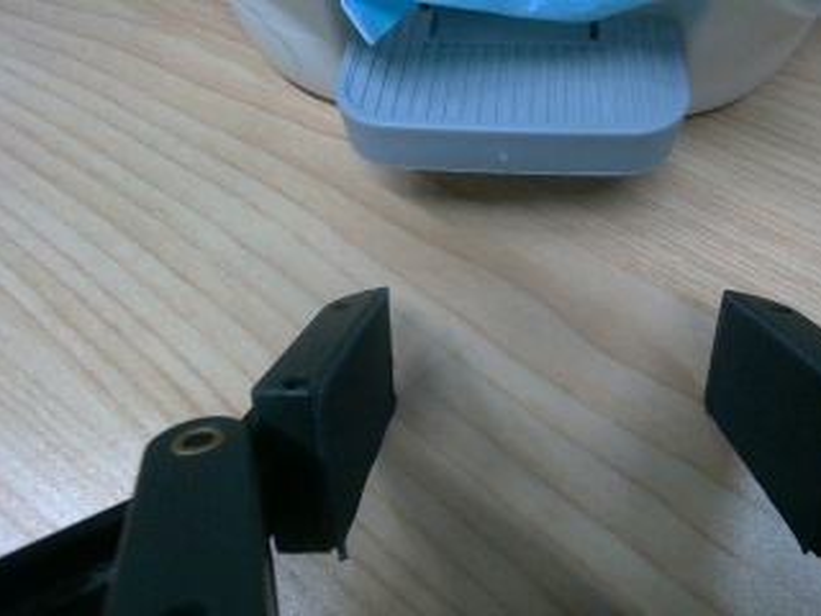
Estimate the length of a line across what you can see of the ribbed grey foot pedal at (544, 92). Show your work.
Physical size ≈ 6.7 cm
Endpoints: (340, 85), (688, 98)
Size in pixels = √((688 - 340)² + (98 - 85)²) = 348 px
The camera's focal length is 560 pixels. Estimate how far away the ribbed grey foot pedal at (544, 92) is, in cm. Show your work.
Distance = focal length · physical size / size in pixels = 560 · 6.7 / 348 = 10.8 cm
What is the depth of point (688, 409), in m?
0.106
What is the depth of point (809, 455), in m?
0.069
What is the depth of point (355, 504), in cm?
7.4
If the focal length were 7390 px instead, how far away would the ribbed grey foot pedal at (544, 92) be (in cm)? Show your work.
Distance = focal length · physical size / size in pixels = 7390 · 6.7 / 348 = 142.3 cm
